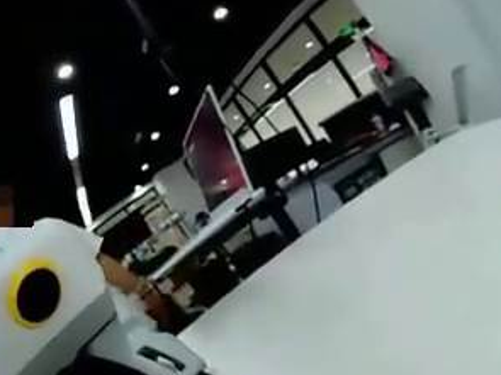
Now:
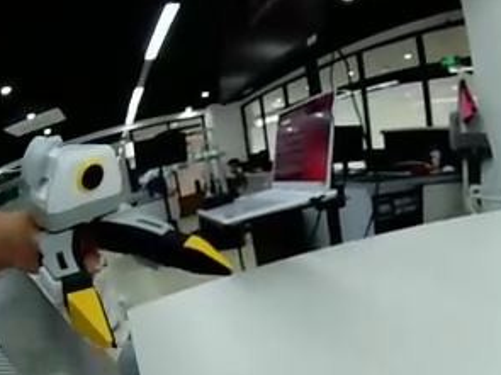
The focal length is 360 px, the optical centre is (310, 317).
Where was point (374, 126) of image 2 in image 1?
[310, 122]
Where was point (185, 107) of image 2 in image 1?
[134, 187]
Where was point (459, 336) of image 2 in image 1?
[452, 280]
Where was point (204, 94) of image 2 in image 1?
[144, 166]
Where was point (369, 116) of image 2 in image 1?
[301, 115]
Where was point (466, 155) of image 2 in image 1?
[404, 105]
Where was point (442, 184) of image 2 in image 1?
[395, 143]
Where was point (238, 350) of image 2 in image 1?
out of view
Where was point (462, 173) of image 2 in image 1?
[409, 124]
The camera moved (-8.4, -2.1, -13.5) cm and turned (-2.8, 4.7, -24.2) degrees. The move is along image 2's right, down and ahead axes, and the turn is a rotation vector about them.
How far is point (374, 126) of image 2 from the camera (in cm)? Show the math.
In image 1: (310, 122)
Lens distortion: too large to triangulate
Depth by eye ≈ 368.7 cm
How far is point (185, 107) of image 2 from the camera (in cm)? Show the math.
In image 1: (134, 187)
Lens distortion: too large to triangulate
Depth by eye ≈ 432.1 cm
